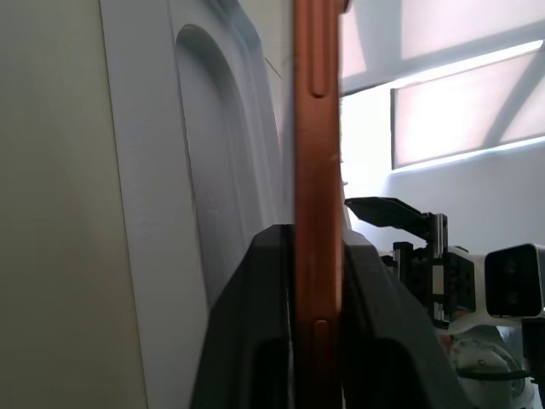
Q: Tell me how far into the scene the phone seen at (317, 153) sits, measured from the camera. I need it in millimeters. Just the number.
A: 66
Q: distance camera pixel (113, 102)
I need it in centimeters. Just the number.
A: 10.0
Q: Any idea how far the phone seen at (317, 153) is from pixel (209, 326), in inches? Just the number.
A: 1.5
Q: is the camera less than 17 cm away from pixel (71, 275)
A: Yes.
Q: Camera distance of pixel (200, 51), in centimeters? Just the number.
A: 17.5
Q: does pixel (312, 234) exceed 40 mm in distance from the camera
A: Yes.
